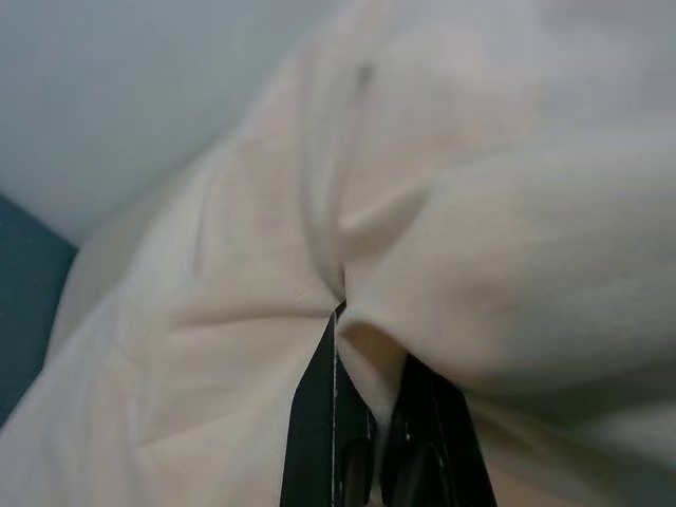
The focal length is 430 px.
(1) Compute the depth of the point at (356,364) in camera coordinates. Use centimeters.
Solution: Close to 7.2 centimeters.
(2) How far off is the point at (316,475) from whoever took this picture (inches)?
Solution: Estimated at 2.4 inches.
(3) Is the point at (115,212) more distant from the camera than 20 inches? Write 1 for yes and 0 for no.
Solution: 1
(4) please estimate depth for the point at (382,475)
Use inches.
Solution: About 2.8 inches from the camera.
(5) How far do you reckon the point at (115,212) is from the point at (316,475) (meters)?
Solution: Somewhere around 0.886 meters.
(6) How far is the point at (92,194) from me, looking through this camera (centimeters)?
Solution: Roughly 81.7 centimeters from the viewpoint.
